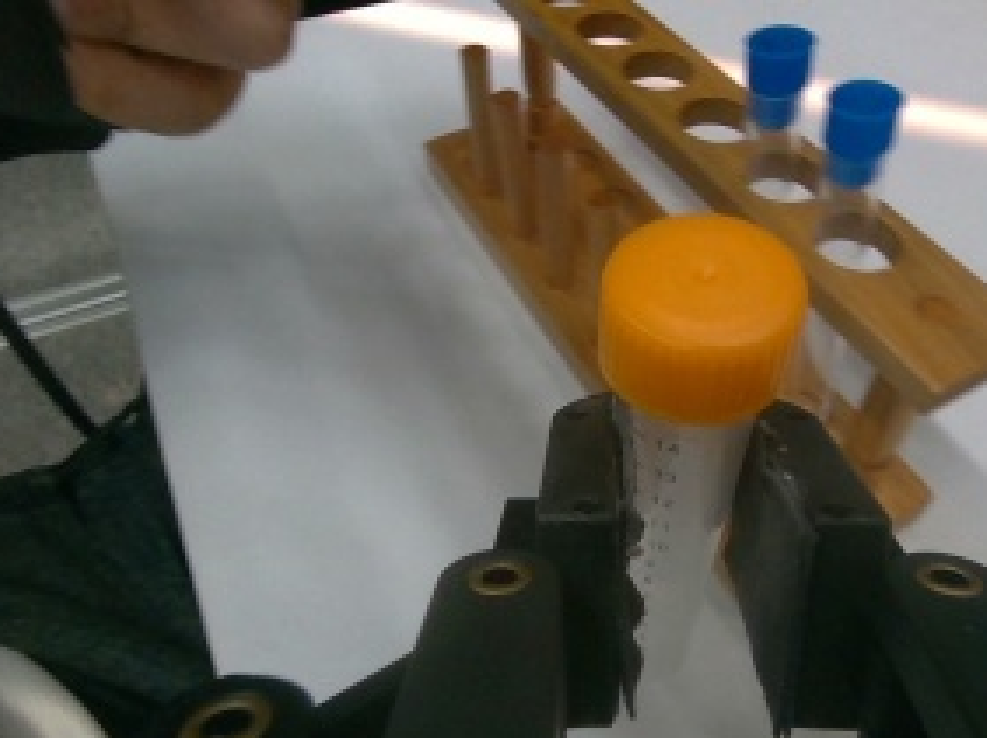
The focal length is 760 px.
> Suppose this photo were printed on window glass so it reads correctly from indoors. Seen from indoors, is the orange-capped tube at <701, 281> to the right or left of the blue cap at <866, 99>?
left
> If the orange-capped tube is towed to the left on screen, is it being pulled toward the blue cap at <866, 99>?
no
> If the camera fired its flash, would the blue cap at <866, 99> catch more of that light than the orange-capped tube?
no
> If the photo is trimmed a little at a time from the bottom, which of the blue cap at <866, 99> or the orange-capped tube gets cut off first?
the orange-capped tube
